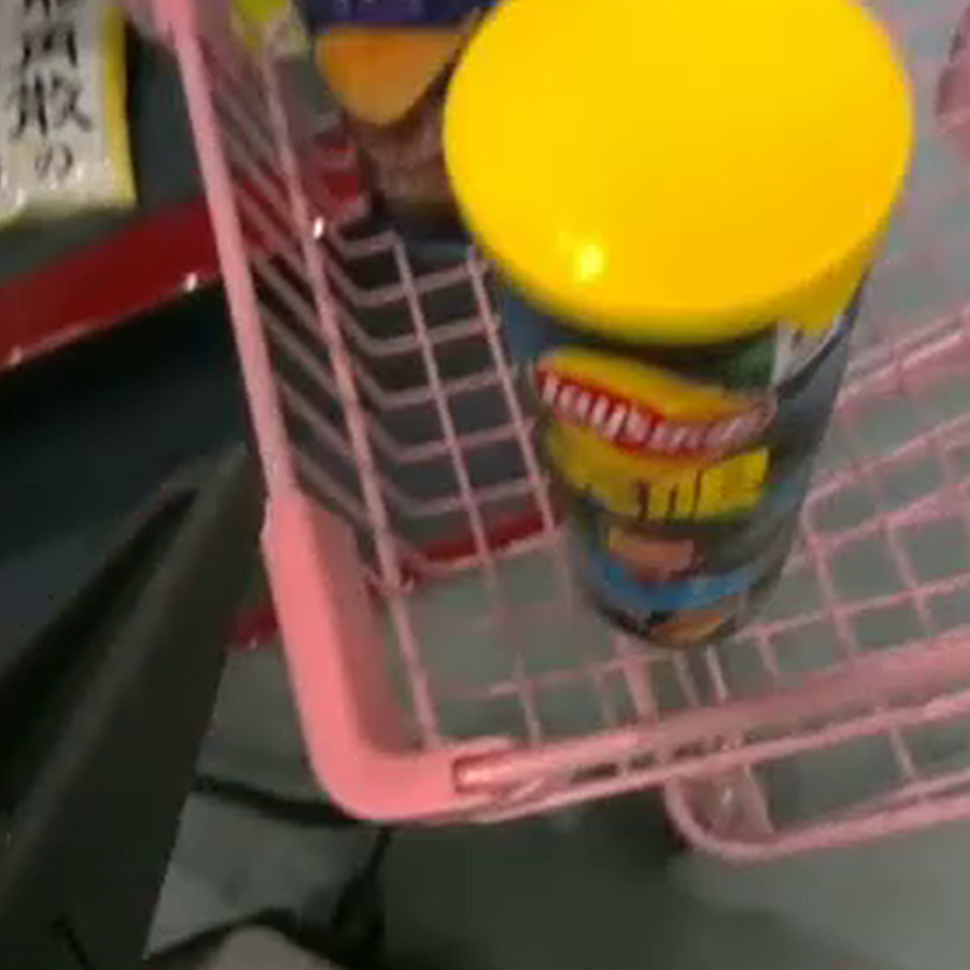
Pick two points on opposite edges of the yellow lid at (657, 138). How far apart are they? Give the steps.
Physical size ≈ 6.8 cm
Endpoints: (446, 138), (912, 138)
Apparent size = 912 - 446 = 466 px
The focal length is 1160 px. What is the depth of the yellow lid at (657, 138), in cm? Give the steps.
Depth = focal length · physical size / apparent size = 1160 · 6.8 / 466 = 16.9 cm
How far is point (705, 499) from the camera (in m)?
0.23
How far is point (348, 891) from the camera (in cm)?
94.5
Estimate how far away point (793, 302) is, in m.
0.17
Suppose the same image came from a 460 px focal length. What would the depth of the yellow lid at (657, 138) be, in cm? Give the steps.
Depth = focal length · physical size / apparent size = 460 · 6.8 / 466 = 6.7 cm
